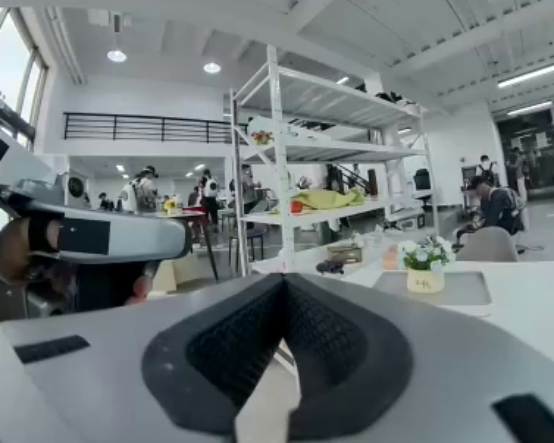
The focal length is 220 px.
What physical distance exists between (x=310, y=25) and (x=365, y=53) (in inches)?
39.03

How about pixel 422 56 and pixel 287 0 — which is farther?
pixel 422 56

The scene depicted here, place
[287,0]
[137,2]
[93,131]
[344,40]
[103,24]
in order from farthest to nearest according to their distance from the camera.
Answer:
[93,131]
[103,24]
[344,40]
[287,0]
[137,2]

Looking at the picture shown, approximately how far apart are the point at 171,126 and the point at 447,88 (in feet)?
25.867

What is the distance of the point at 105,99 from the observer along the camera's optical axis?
207.44 inches

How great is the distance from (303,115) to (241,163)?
793mm

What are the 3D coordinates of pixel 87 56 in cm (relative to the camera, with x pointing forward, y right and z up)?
(392.2, -540.4, 420.1)

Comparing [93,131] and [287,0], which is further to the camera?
[93,131]

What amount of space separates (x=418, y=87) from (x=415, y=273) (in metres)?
4.283

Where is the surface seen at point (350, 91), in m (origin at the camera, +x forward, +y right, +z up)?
(1.377, 0.544, 0.925)

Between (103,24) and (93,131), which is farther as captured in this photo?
(93,131)

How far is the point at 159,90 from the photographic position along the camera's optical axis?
6.015m

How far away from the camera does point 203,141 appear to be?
7.182 meters

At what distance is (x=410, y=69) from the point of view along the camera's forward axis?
2.431 m

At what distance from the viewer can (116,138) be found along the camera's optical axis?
580.2cm

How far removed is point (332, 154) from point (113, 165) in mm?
7865

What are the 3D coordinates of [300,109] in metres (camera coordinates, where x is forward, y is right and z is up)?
(1.721, 0.203, 0.952)

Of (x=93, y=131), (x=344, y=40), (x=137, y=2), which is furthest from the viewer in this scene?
(x=93, y=131)

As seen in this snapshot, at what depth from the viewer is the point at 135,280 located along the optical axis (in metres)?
0.145

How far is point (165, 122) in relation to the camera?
642.0 cm

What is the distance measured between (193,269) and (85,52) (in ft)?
21.525

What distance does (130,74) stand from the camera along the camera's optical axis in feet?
17.192

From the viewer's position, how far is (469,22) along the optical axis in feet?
4.704
